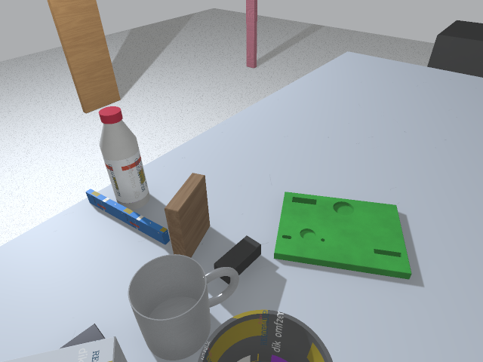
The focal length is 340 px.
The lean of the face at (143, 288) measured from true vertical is 1 deg.
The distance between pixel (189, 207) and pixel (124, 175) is 5.6 in.
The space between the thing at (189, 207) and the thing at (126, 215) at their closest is 1.0 in.
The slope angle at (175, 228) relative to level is 90 deg.
